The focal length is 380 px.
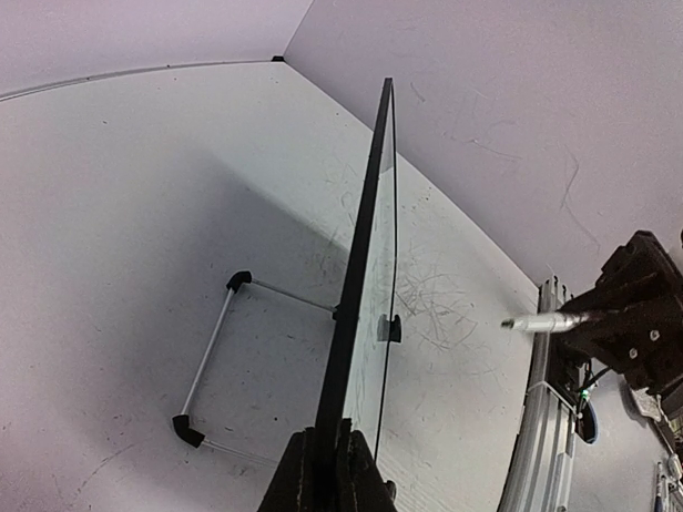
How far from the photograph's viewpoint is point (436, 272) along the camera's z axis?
51.0 centimetres

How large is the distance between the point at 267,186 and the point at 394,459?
1.070 feet

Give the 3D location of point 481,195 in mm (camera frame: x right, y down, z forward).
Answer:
(274, -117, 696)

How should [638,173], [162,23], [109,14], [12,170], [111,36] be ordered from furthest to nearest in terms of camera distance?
[638,173] → [162,23] → [111,36] → [109,14] → [12,170]

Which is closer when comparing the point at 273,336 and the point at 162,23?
the point at 273,336

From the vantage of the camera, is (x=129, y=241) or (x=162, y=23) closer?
(x=129, y=241)

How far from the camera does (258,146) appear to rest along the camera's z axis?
1.593 ft

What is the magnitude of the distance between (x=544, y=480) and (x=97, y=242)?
20.81 inches

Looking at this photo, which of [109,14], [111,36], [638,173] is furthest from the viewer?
[638,173]

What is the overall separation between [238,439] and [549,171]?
0.65 metres

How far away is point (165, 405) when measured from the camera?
0.756 feet

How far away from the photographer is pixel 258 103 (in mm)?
561

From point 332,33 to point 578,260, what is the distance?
687 millimetres

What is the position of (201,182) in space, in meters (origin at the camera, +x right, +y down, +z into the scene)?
(-0.153, -0.080, 0.387)

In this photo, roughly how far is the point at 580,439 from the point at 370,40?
2.631 feet

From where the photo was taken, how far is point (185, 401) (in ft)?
0.79

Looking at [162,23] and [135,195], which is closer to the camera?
[135,195]

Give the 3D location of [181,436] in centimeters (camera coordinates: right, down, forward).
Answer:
(-10.8, 12.3, 22.2)

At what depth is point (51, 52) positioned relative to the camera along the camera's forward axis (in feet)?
1.11

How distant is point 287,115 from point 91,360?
0.48 m

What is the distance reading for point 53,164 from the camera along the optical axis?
0.955ft

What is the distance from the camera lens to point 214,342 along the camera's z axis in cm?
28.2

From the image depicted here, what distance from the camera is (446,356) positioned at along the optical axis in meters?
0.41
